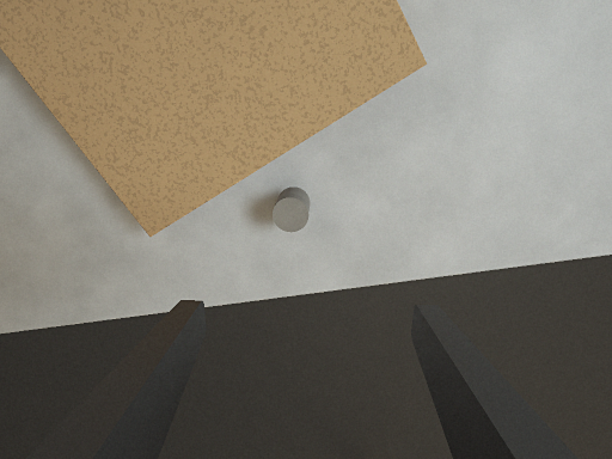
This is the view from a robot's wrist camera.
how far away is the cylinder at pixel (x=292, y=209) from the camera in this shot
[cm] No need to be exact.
30 centimeters

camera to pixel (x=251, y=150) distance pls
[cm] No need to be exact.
29 centimeters

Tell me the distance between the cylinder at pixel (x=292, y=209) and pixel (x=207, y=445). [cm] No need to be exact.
140 centimeters

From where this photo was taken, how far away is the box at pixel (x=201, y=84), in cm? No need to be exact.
27 centimeters

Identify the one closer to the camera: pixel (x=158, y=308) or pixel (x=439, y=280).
pixel (x=158, y=308)

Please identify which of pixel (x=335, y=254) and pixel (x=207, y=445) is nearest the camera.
pixel (x=335, y=254)

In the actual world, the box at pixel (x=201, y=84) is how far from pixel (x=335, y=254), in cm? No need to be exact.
18 centimeters

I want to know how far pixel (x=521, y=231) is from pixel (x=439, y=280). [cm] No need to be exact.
82 centimeters

